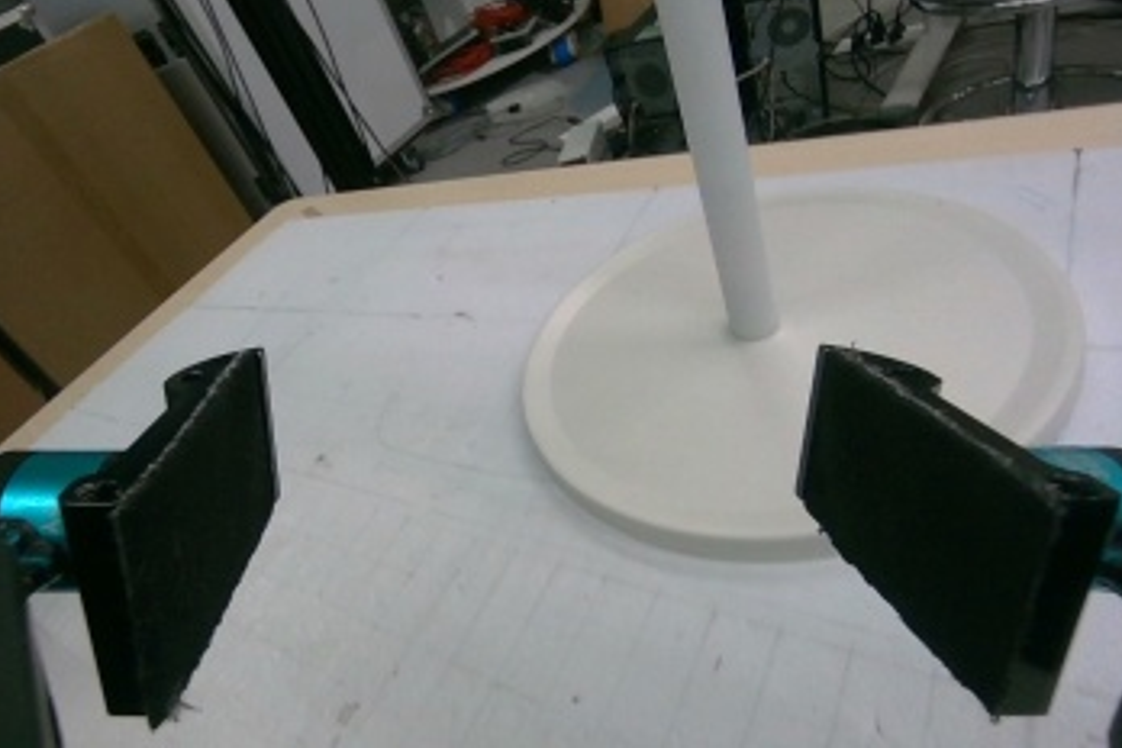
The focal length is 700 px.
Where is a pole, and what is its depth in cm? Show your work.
Position in the image: (720, 153)
Edge pixels: (693, 160), (746, 148)
Apparent span = √((746 - 693)² + (160 - 148)²) = 54 px
True span ≈ 1.8 cm
Distance from the camera = focal length × true span / apparent span = 700 × 1.8 / 54 = 23.3 cm
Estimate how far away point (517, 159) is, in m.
2.203
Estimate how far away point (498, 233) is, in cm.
47.9
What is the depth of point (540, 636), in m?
0.237
